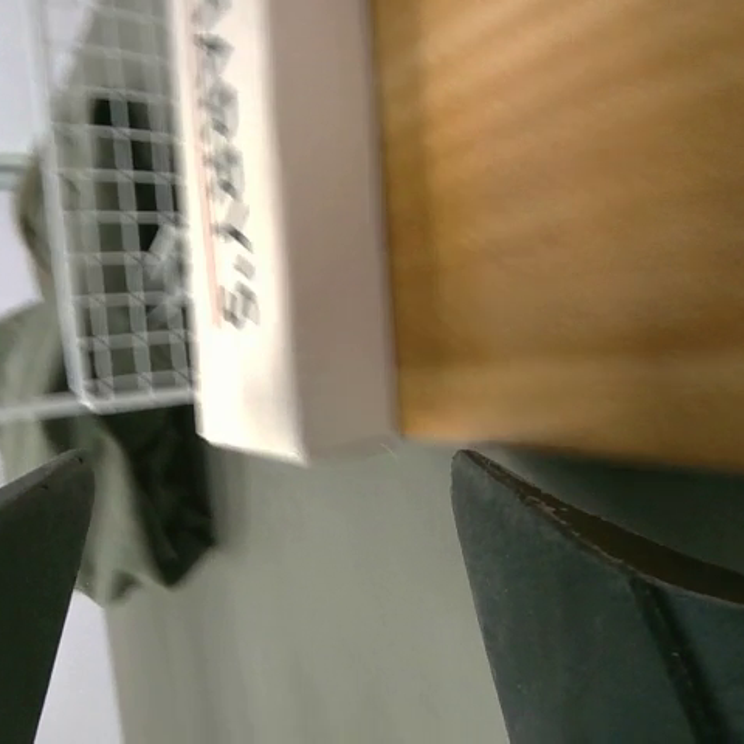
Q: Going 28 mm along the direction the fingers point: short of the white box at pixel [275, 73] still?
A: yes
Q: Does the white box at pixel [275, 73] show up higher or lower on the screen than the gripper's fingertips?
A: higher
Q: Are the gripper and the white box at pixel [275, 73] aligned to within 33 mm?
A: no
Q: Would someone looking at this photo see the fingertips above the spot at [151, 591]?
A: yes
